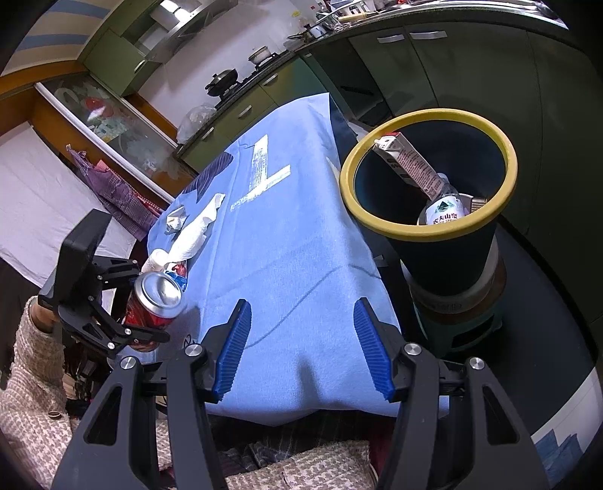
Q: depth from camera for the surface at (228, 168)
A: approximately 19.4 in
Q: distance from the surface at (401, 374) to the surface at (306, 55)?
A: approximately 70.8 in
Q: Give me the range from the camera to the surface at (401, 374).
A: approximately 2.6 in
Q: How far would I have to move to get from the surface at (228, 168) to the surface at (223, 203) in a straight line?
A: approximately 5.7 in
